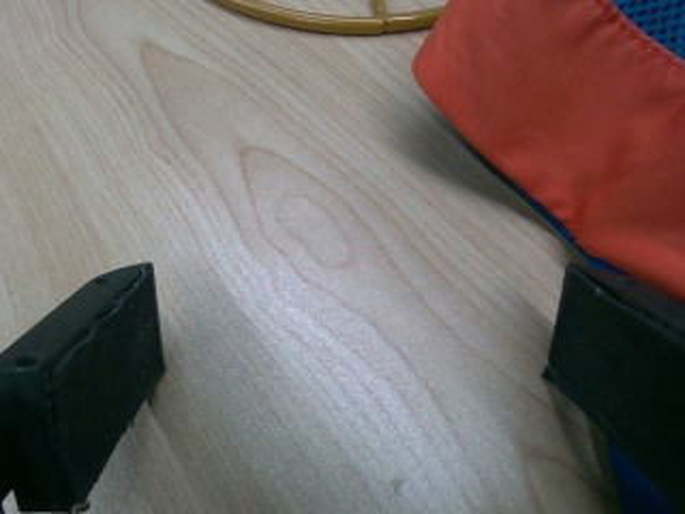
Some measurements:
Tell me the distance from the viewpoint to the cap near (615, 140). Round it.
4 inches
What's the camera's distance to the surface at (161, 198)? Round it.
5 inches
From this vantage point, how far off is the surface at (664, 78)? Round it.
4 inches
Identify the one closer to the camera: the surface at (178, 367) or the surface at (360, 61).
The surface at (178, 367)
